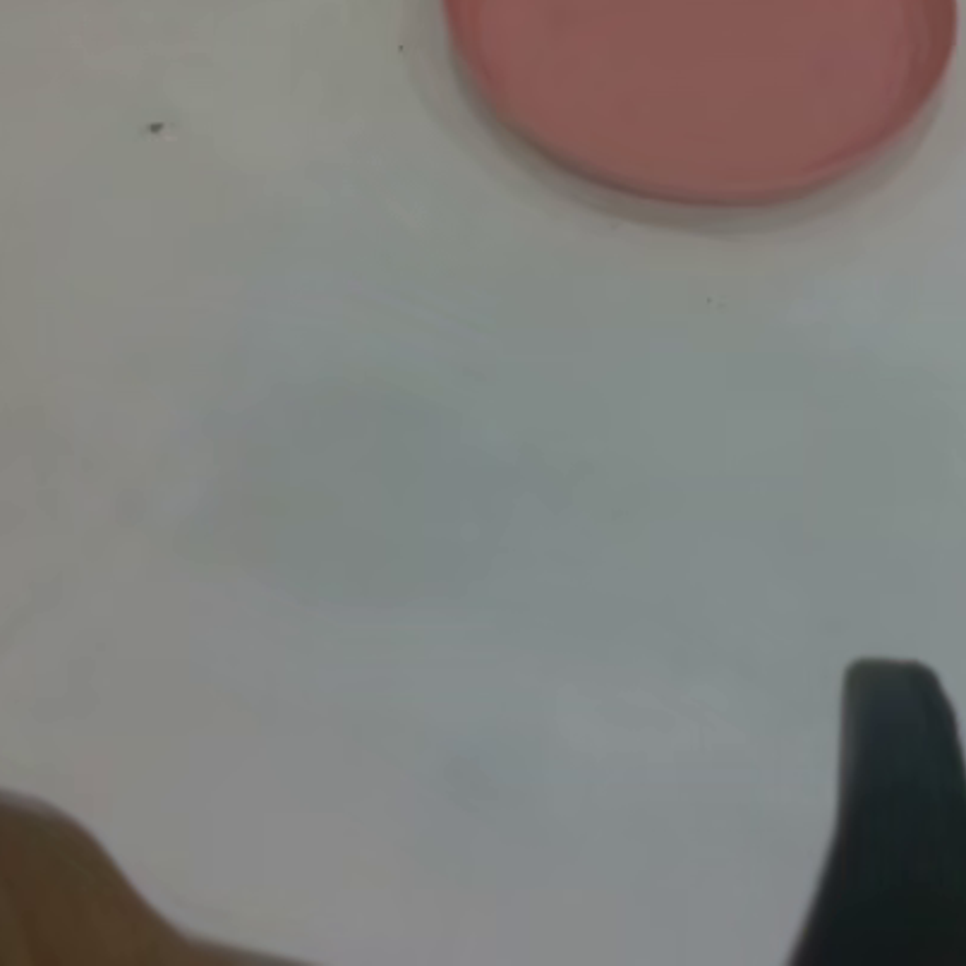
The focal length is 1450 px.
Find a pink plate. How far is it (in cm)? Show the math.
Position in the image: (698, 10)
Edge pixels: (447, 10), (955, 10)
Apparent span = 955 - 447 = 508 px
True span ≈ 19.8 cm
Distance from the camera = focal length · true span / apparent span = 1450 · 19.8 / 508 = 56.5 cm
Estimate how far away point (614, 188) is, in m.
0.541
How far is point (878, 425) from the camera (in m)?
0.495
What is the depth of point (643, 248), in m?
0.528
